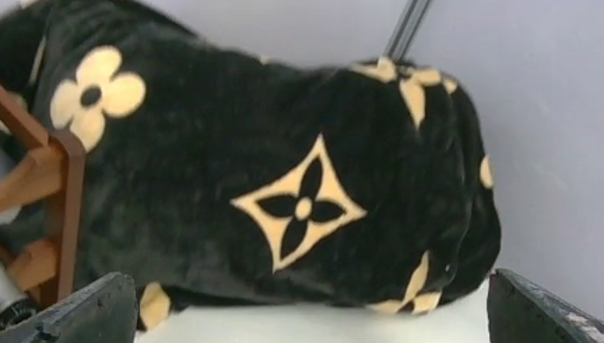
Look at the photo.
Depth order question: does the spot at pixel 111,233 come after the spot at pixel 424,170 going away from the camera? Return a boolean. false
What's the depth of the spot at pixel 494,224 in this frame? roughly 79.6 cm
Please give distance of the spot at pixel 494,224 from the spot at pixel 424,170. roughly 14.9 cm
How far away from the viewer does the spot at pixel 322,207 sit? roughly 67.3 cm
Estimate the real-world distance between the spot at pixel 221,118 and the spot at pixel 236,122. roughly 1.7 cm
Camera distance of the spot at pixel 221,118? roughly 63.5 cm
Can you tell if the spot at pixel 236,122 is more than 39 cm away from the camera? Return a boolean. true
